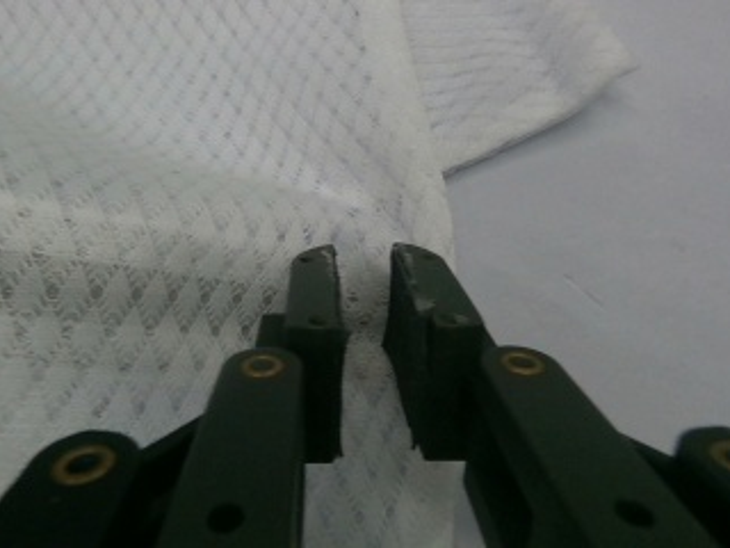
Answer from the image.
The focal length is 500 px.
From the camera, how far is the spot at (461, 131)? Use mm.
Roughly 133 millimeters.
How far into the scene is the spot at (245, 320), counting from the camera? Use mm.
Maybe 96 millimeters.
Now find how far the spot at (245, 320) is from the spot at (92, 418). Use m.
Approximately 0.033 meters.
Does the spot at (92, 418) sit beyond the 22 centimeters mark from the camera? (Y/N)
N
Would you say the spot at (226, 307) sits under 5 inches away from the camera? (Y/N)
Y
